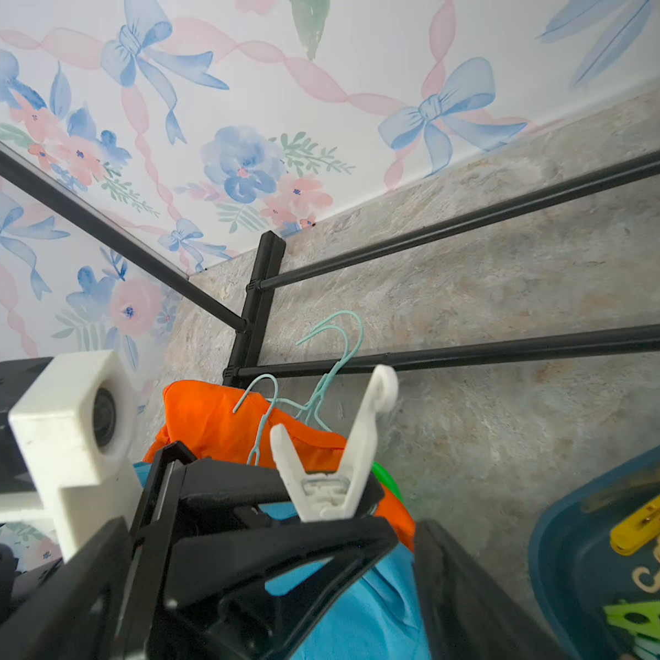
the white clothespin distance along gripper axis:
3.1 centimetres.
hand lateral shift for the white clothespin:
Right: 1.6 centimetres.
